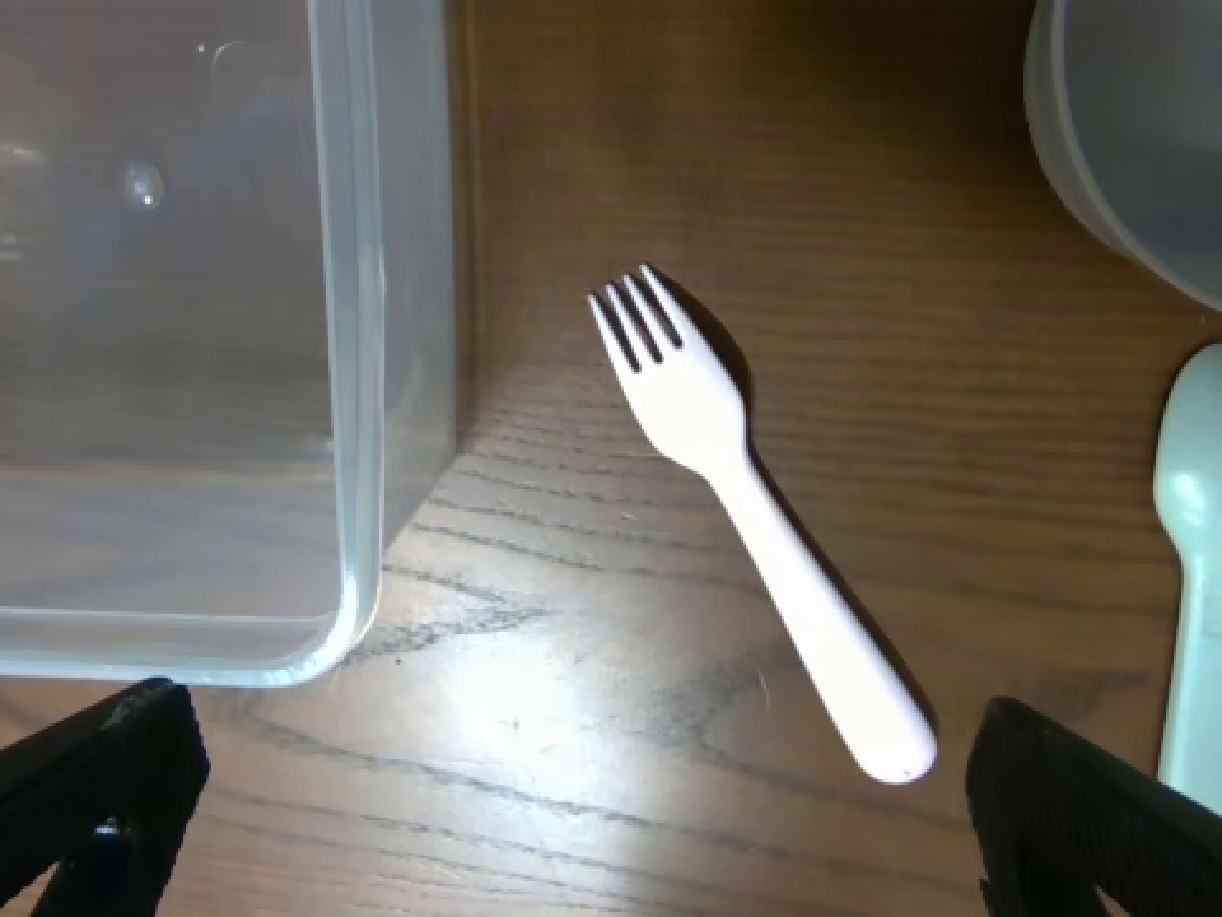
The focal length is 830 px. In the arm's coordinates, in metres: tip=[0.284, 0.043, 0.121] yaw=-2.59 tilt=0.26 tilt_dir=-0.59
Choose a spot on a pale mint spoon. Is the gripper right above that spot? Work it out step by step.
Pale mint spoon: pixel (1220, 533)
Spot straight below the gripper: (629, 487)
Error right in the picture ~ 0.147 m
Error up in the picture ~ -0.005 m
Picture right, in the arm's axes = (cos(yaw), sin(yaw)) = (cos(-2.59), sin(-2.59)) = (-0.852, -0.524)
Picture up, in the arm's axes = (-sin(yaw), cos(yaw)) = (0.524, -0.852)
Move = error right * picture right + error up * picture up = 0.147 * (-0.852, -0.524) + (-0.005) * (0.524, -0.852) = (-0.128, -0.073) m
Target = tip + move = (0.284, 0.043) + (-0.128, -0.073) = (0.156, -0.030) m
Distance to move = sqrt((-0.128)**2 + (-0.073)**2) = 0.147 m
Lined up (within 0.02 m)? 0.147 >= 0.02, so no
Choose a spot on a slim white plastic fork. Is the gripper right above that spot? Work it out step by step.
Slim white plastic fork: pixel (770, 551)
Spot straight below the gripper: (629, 487)
Error right in the picture ~ 0.039 m
Error up in the picture ~ -0.016 m
Picture right, in the arm's axes = (cos(yaw), sin(yaw)) = (cos(-2.59), sin(-2.59)) = (-0.852, -0.524)
Picture up, in the arm's axes = (-sin(yaw), cos(yaw)) = (0.524, -0.852)
Move = error right * picture right + error up * picture up = 0.039 * (-0.852, -0.524) + (-0.016) * (0.524, -0.852) = (-0.042, -0.007) m
Target = tip + move = (0.284, 0.043) + (-0.042, -0.007) = (0.242, 0.036) m
Distance to move = sqrt((-0.042)**2 + (-0.007)**2) = 0.043 m
Lined up (within 0.02 m)? 0.043 >= 0.02, so no
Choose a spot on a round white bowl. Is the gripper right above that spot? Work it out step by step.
Round white bowl: pixel (1218, 154)
Spot straight below the gripper: (629, 487)
Error right in the picture ~ 0.136 m
Error up in the picture ~ 0.085 m
Picture right, in the arm's axes = (cos(yaw), sin(yaw)) = (cos(-2.59), sin(-2.59)) = (-0.852, -0.524)
Picture up, in the arm's axes = (-sin(yaw), cos(yaw)) = (0.524, -0.852)
Move = error right * picture right + error up * picture up = 0.136 * (-0.852, -0.524) + 0.085 * (0.524, -0.852) = (-0.071, -0.144) m
Target = tip + move = (0.284, 0.043) + (-0.071, -0.144) = (0.213, -0.101) m
Distance to move = sqrt((-0.071)**2 + (-0.144)**2) = 0.161 m
Lined up (within 0.02 m)? 0.161 >= 0.02, so no
